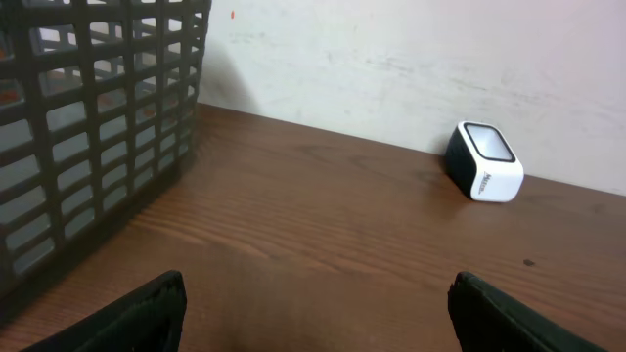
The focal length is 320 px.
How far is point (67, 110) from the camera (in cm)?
21.3
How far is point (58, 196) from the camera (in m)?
0.208
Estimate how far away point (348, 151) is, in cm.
56.4
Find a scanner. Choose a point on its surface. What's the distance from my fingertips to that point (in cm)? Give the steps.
Where the fingertips would meet: at (312, 289), depth ≈ 9.5 cm
Scanner: at (484, 162), depth ≈ 47.6 cm
Forward = object depth - fingertip depth = 47.6 - 9.5 = 38.1 cm
Right of the fingertips ≈ 25.6 cm
Down from the fingertips ≈ -5.5 cm
Total distance = √(forward² + right² + down²) = √(38.1² + 25.6² + (-5.5)²) = 46.2 cm
